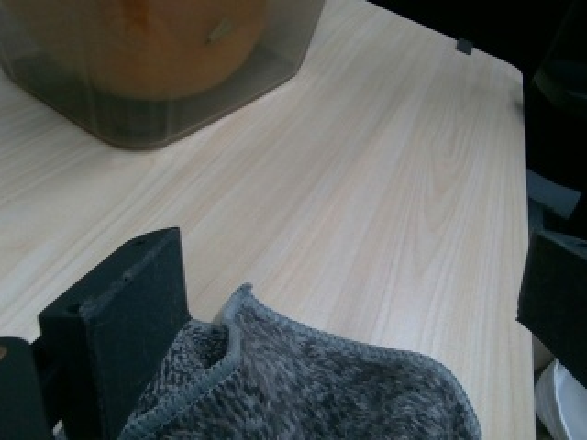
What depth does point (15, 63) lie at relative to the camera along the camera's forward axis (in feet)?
0.783

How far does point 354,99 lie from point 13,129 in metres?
0.243

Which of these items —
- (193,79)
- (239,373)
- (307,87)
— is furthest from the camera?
(307,87)

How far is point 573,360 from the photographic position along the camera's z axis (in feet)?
0.258

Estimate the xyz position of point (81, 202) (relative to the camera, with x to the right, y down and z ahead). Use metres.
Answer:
(-0.105, -0.009, 0.205)

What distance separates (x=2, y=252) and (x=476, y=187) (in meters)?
0.291

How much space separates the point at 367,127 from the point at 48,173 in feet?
0.719

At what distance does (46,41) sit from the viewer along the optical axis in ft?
0.689

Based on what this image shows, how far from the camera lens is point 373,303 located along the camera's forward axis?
0.202 metres

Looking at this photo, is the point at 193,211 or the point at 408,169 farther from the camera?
the point at 408,169

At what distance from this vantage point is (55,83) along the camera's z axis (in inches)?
8.94

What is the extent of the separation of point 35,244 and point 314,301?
0.423ft

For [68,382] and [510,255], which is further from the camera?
[510,255]

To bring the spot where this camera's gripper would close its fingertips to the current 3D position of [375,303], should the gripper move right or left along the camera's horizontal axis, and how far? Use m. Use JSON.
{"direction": "right", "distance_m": 0.026}

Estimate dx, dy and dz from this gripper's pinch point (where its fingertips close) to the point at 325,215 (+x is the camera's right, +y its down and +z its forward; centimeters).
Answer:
(0.3, -1.0, 12.5)

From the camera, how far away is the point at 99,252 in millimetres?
188

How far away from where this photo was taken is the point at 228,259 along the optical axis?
0.660 feet

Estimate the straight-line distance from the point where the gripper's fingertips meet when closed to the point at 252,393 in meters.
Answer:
0.051

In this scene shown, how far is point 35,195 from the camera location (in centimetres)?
20.2

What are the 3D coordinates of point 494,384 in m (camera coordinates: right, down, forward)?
(0.097, 0.079, 0.185)

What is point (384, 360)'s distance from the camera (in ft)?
0.533

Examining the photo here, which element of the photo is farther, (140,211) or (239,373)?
(140,211)

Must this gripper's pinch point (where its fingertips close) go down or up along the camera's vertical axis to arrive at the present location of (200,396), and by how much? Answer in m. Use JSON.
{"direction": "down", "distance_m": 0.040}

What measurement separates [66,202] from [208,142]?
0.297 feet

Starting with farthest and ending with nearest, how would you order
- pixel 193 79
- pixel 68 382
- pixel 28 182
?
pixel 193 79
pixel 28 182
pixel 68 382

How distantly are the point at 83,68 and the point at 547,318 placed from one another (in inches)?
8.88

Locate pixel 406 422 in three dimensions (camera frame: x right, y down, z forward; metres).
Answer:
(0.040, 0.072, 0.138)
